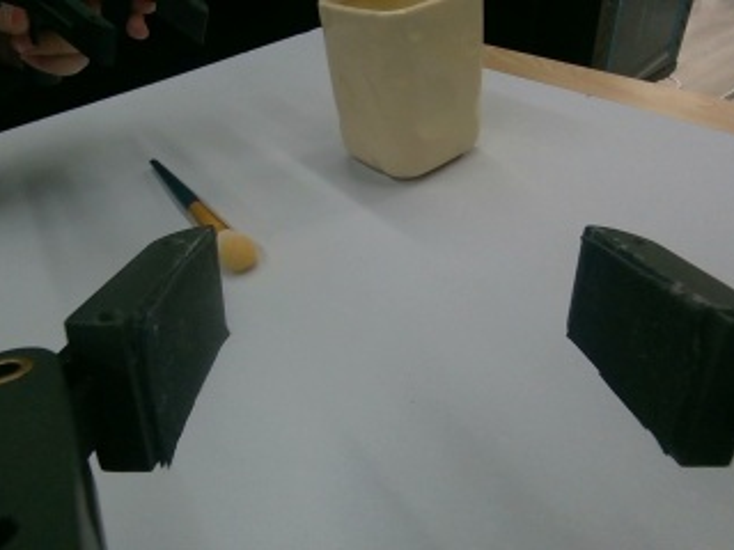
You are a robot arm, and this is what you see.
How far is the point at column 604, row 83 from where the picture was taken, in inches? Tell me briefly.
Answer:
The camera sees the point at column 604, row 83 at a depth of 18.8 in.
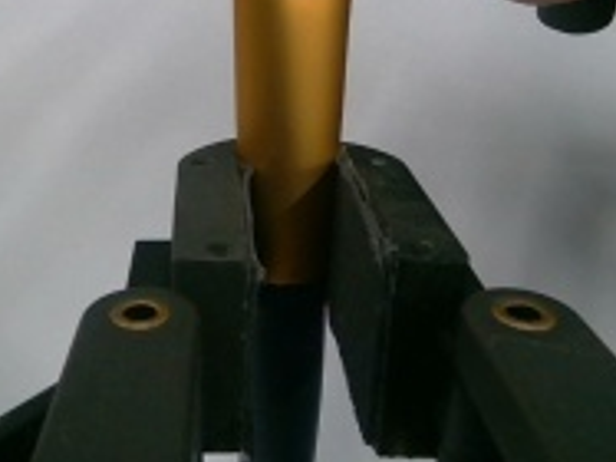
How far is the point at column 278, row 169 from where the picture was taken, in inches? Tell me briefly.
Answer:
The camera sees the point at column 278, row 169 at a depth of 3.4 in.
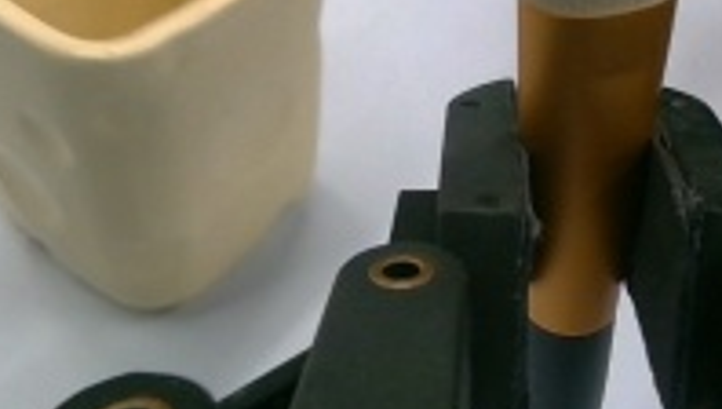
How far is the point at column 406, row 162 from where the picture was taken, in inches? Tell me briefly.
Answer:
The camera sees the point at column 406, row 162 at a depth of 12.0 in.
